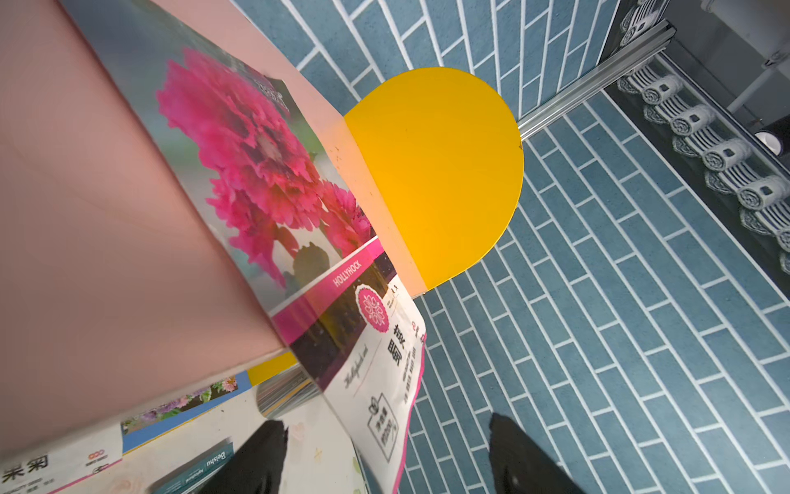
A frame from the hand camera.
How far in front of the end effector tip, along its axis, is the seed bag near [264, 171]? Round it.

About 6 centimetres

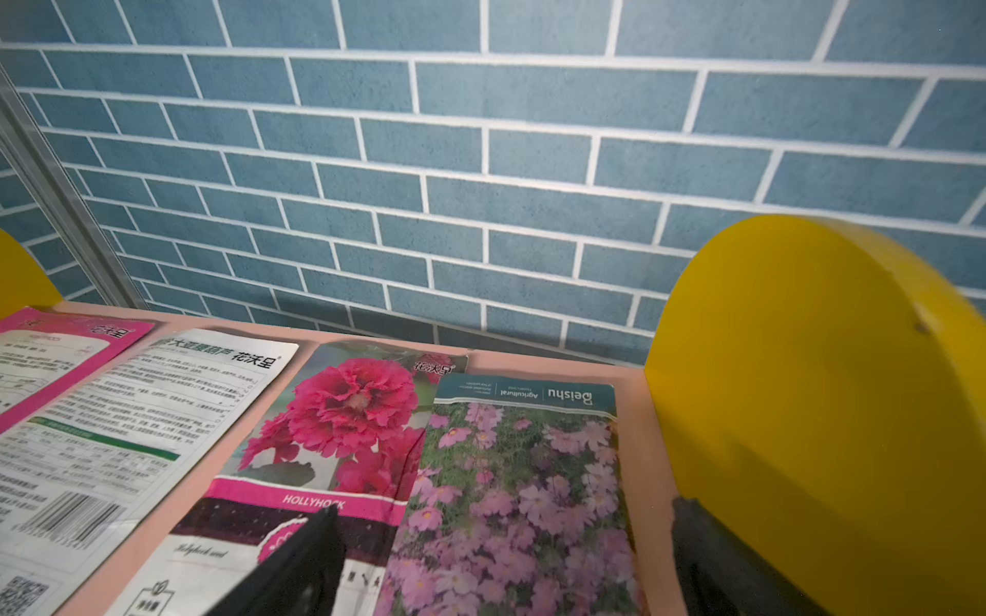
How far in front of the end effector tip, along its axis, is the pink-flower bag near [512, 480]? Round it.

About 7 centimetres

